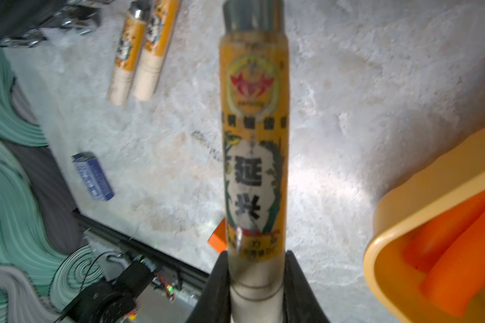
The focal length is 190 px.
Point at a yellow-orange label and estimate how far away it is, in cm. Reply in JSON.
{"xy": [168, 1], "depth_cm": 19.4}
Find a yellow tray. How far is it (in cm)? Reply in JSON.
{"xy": [466, 180], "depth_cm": 10.7}
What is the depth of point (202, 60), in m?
0.22
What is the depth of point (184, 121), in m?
0.27
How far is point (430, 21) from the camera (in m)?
0.14
